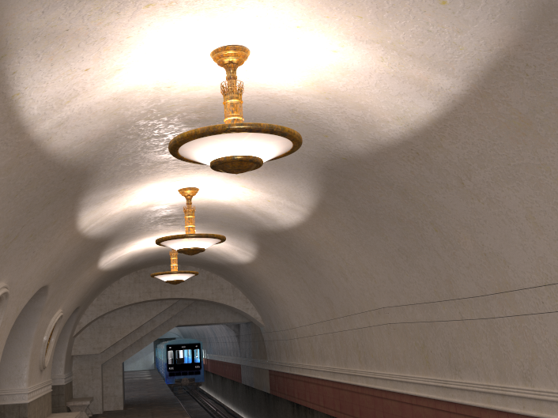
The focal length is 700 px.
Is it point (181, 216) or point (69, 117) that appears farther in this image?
point (181, 216)

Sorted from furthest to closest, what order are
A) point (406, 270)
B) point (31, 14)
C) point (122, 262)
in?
point (122, 262) → point (406, 270) → point (31, 14)

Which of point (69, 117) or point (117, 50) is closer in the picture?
point (117, 50)

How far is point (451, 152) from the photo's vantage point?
6.10 meters

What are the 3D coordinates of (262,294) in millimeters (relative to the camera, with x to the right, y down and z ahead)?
(-405, 2113, 17336)

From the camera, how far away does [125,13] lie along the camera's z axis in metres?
4.35

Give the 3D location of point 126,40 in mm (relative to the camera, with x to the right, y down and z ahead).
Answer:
(-1043, -1148, 4736)

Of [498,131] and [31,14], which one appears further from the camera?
[498,131]

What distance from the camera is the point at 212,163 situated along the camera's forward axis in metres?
5.15

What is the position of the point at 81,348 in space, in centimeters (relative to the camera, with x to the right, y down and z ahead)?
(-552, 388, 1924)

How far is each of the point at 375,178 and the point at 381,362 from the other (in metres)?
4.17

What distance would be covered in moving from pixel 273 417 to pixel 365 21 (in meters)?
16.9

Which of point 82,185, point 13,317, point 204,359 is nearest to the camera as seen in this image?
point 82,185

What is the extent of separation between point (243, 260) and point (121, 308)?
569cm

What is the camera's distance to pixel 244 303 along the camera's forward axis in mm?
19473

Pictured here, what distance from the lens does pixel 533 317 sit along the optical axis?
6.49 metres

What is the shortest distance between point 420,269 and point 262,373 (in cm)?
1375

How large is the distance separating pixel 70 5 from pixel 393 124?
319 centimetres

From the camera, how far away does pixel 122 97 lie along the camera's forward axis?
18.9ft

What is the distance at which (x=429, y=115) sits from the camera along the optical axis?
19.0 feet

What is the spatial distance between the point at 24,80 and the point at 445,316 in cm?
560

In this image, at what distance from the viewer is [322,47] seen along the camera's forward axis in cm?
529

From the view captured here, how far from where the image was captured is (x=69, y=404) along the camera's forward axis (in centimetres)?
1787
